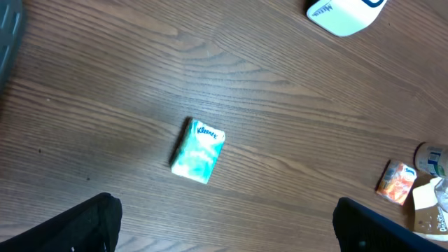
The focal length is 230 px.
Prompt: If the image were rotated 180 degrees, which side would the packet at (399, 178) be on, right or left? Return JSON.
Response: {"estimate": "left"}

Prompt: If I push the packet at (399, 178) from its left side, will it move toward the centre or away from the centre of the photo? Return JSON.
Response: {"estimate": "away from the centre"}

